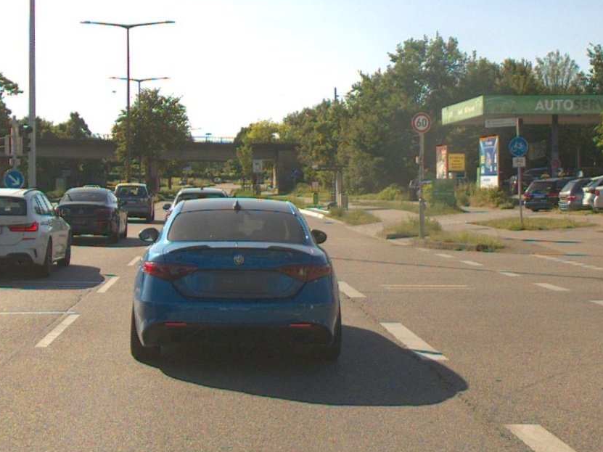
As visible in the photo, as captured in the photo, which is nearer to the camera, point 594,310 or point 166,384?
point 166,384

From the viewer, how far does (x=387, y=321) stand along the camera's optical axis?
13765 mm

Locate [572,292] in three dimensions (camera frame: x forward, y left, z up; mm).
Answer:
(17629, -4020, -940)

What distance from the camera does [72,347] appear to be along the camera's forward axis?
1121 cm

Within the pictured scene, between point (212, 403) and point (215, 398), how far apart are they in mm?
195

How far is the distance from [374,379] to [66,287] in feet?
30.2

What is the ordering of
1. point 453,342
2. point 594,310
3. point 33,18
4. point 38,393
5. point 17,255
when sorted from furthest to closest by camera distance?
point 33,18, point 17,255, point 594,310, point 453,342, point 38,393

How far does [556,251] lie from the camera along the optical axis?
28556 millimetres

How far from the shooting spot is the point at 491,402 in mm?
8696

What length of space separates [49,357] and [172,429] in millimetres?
3413

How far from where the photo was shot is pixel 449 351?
37.1 feet

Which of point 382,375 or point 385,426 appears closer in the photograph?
point 385,426

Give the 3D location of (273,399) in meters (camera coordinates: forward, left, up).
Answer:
(8.73, 0.21, -1.22)

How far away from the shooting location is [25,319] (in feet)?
44.0

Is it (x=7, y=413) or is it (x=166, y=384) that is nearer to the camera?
(x=7, y=413)

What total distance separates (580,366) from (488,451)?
382 centimetres

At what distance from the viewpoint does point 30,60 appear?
37873 mm

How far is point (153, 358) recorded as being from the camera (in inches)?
397

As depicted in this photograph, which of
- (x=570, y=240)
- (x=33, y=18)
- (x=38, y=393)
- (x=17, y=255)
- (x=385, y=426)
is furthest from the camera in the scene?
(x=33, y=18)

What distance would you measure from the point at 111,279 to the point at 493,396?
11.4 metres

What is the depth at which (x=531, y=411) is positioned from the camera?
8.28m

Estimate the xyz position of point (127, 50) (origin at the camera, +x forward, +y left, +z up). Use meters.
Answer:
(78.58, 11.78, 11.33)

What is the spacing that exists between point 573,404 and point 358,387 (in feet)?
5.37
